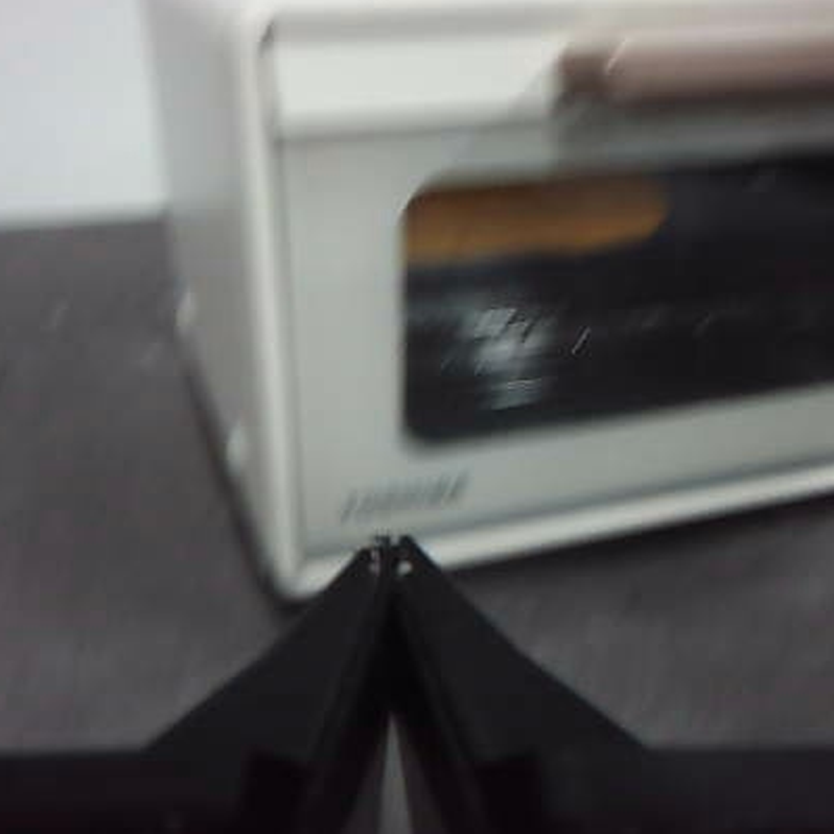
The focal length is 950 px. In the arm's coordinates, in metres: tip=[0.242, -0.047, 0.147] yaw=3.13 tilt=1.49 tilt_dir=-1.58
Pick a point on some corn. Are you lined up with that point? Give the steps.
Corn: at (536, 216)
Going straight down, the gripper lands: below the image
Error right in the image ≈ 0.038 m
Error up in the image ≈ 0.153 m
Image right, in the arm's axes = (cos(yaw), sin(yaw)) = (cos(3.13), sin(3.13)) = (-1.000, 0.012)
Image up, in the arm's axes = (-sin(yaw), cos(yaw)) = (-0.012, -1.000)
Move = error right × image right + error up × image up = 0.038 × (-1.000, 0.012) + 0.153 × (-0.012, -1.000) = (-0.040, -0.153) m
New position = tip + move = (0.242, -0.047) + (-0.040, -0.153) = (0.202, -0.200) m
Length of the move = √((-0.040)² + (-0.153)²) = 0.158 m
Lined up (within 0.02 m)? 0.158 ≥ 0.02, so no
